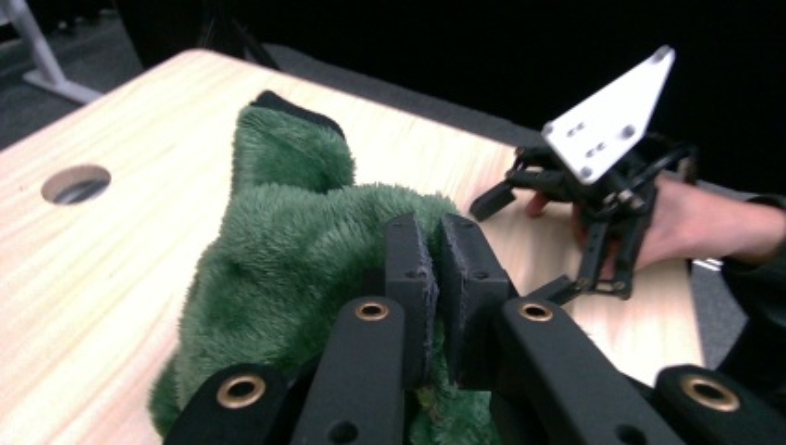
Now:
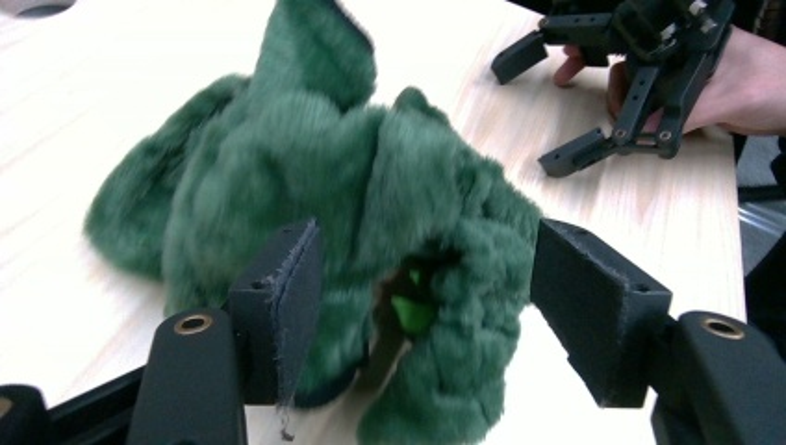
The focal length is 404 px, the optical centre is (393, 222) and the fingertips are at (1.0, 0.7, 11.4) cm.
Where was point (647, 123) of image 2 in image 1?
[605, 267]
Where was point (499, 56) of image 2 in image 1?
[475, 202]
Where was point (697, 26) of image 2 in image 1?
[629, 203]
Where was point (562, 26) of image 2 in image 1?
[525, 180]
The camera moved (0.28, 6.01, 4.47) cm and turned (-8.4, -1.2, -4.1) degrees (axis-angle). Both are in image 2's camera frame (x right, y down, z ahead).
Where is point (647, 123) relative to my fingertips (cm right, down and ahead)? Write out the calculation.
Same point in image 1: (605, 267)
Lens distortion: small
With the camera's turn undone = (605, 267) rotated by (8.4, 1.2, 4.1) degrees = (612, 223)
Disparity in y = 223 - 123 = 100 px
Pixels from centre = 223 - 222 = 1 px
Depth = (focal length * move down - pixels from centre * move ahead) / disparity = (404 * 6.01 - 1 * 4.47) / 100 = (2428.04 - 4.47) / 100 = 2423.57 / 100 = 24.2 cm
Right of the camera ~ 15.4 cm
Down from the camera ~ -6.1 cm
From the fingertips = (right, down, depth) - fingertips = (15.4, -6.1, 24.2) - (1.0, 0.7, 11.4) = (14.4, -6.8, 12.8) cm
Would the fingertips close on that exact spot? no
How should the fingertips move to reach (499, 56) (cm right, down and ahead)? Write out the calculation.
Same point in image 1: (475, 202)
Lens distortion: small
With the camera's turn undone = (475, 202) rotated by (8.4, 1.2, 4.1) degrees = (489, 148)
Disparity in y = 148 - 56 = 92 px
Pixels from centre = 148 - 222 = -74 px
Depth = (focal length * move down - pixels from centre * move ahead) / disparity = (404 * 6.01 - (-74) * 4.47) / 92 = (2428.04 - (-330.78)) / 92 = 2758.82 / 92 = 30.0 cm
Right of the camera = (x - centre x) * depth / focal length = (499 - 393) * 30.0 / 404 = 7.9 cm
Down from the camera = (y - centre y) * depth / focal length = (56 - 222) * 30.0 / 404 = -12.3 cm
From the fingertips = (right, down, depth) - fingertips = (7.9, -12.3, 30.0) - (1.0, 0.7, 11.4) = (6.9, -13.0, 18.6) cm
Would the fingertips close on that exact spot? no
